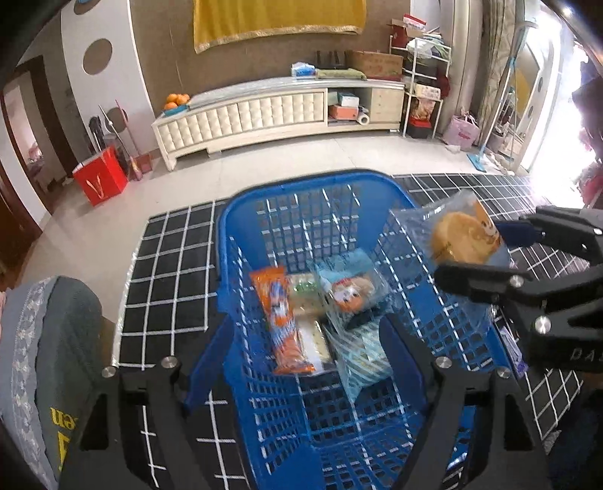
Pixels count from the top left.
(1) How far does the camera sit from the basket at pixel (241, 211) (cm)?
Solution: 21
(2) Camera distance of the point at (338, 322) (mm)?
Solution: 212
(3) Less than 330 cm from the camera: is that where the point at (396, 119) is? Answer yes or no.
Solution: Yes.
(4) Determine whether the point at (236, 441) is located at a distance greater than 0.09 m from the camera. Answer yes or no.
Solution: Yes.
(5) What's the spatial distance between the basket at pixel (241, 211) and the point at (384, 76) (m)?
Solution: 1.67
